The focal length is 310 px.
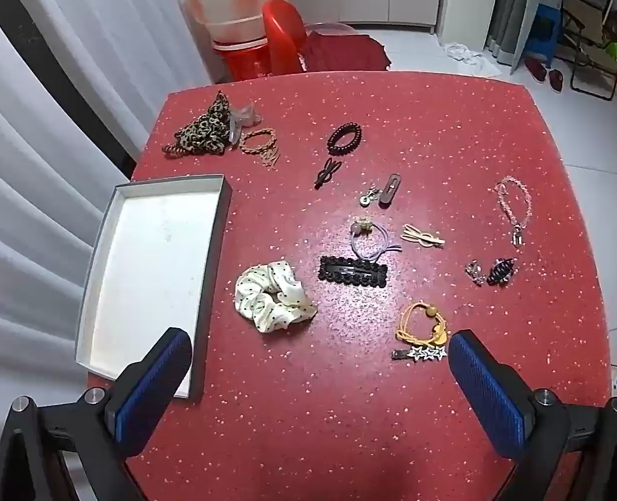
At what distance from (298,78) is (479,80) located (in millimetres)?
359

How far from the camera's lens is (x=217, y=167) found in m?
0.455

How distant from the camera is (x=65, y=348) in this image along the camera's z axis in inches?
18.71

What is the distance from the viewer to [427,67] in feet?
4.212

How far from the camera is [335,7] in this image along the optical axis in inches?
51.23

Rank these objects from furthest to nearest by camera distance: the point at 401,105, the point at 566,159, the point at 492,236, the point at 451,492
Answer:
1. the point at 566,159
2. the point at 401,105
3. the point at 492,236
4. the point at 451,492

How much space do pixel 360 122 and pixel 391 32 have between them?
1.501m

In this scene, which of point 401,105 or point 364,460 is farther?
point 401,105

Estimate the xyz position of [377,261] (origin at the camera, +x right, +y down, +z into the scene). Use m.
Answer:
(0.082, 0.013, 0.364)

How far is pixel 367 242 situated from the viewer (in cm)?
37.5

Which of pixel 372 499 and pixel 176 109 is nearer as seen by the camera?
pixel 372 499

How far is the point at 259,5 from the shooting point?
0.833m

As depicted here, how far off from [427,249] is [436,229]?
0.032 meters

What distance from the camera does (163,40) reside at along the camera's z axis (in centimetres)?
71.8

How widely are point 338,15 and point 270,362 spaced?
1.772 m

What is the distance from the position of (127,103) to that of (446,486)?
3.171 ft

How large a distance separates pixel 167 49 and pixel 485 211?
981 mm

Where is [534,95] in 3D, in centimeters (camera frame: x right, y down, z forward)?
(117.6, -80.9, 114.1)

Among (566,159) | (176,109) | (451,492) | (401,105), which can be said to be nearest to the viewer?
(451,492)

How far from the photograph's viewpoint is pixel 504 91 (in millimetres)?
456

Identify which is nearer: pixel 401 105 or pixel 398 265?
pixel 398 265

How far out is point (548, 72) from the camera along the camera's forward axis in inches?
46.43

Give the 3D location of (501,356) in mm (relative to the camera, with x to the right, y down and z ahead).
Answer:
(226, 126, 297)
